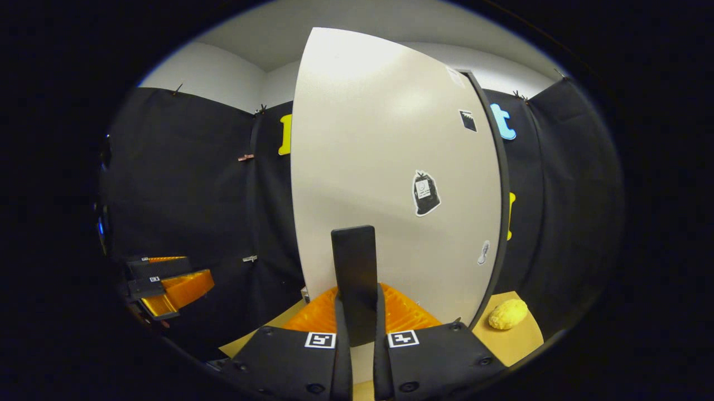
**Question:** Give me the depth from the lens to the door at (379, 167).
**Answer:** 15cm, roughly.

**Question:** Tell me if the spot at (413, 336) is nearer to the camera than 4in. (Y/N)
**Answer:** Y.

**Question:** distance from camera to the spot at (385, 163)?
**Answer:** The depth is 15cm.

